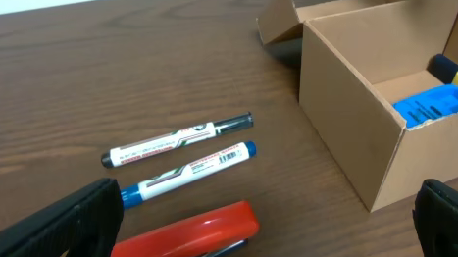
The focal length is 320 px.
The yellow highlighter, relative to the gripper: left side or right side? right
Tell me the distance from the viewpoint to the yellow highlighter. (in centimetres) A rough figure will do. 35 centimetres
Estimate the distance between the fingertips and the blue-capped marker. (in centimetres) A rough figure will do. 19 centimetres
